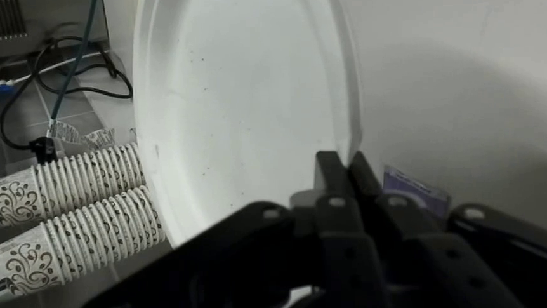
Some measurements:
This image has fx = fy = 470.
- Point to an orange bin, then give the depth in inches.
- I can't answer that: there isn't an orange bin in the photo.
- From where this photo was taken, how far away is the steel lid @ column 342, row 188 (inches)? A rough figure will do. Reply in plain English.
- I can't find the steel lid in this picture.
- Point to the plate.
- column 250, row 63
